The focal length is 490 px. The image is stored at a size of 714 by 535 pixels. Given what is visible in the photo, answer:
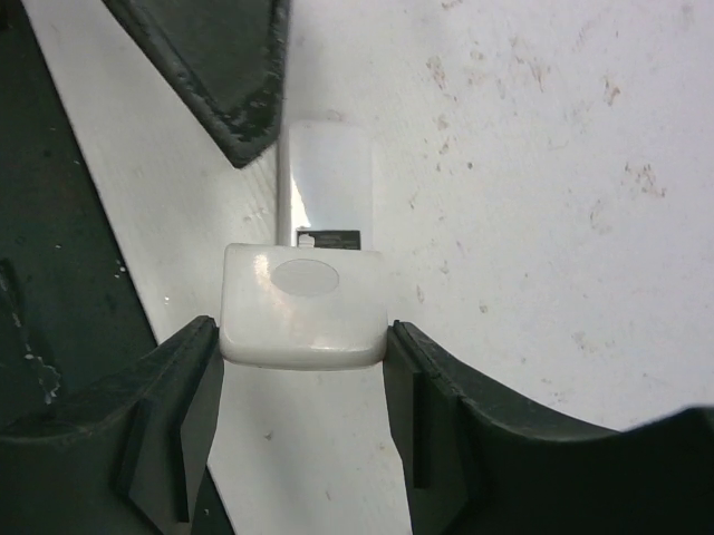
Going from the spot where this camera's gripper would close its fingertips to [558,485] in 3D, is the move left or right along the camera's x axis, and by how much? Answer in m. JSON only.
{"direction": "right", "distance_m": 0.038}

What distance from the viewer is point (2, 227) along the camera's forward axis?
24.3 cm

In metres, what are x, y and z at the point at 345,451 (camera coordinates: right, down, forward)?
(-0.008, 0.110, 0.290)

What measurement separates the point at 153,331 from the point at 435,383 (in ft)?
0.70

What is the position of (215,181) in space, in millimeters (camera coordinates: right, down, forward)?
(-83, -51, 279)

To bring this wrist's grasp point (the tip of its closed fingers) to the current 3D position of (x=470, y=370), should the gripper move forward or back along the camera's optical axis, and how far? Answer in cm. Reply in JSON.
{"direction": "back", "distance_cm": 4.5}

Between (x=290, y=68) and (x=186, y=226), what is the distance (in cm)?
11.7

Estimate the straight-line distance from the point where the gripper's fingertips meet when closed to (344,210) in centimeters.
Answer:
14.3

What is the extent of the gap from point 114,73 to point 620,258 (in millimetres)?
352

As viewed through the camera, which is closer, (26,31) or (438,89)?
(26,31)

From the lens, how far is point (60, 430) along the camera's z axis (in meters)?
0.06

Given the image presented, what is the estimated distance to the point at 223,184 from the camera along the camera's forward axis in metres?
0.28

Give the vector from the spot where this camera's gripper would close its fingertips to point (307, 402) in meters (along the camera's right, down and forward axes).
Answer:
(-0.013, 0.062, 0.137)

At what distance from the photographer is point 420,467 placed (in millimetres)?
106

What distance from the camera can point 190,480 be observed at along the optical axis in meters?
0.11

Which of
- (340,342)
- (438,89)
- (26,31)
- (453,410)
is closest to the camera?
(453,410)

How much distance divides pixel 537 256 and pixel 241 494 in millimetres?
240

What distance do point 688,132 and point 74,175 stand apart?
16.72 inches

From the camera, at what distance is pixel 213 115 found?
0.336 feet

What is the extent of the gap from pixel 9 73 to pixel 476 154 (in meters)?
0.28

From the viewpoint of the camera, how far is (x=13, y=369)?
0.787 feet

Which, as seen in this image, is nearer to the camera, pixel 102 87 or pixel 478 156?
pixel 102 87

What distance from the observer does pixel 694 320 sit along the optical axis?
1.209 ft

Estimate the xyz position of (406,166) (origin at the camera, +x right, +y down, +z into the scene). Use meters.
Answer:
(0.031, -0.064, 0.314)

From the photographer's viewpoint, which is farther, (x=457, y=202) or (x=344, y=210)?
(x=457, y=202)

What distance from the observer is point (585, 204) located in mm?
349

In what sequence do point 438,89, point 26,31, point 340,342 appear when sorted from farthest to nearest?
point 438,89 → point 26,31 → point 340,342
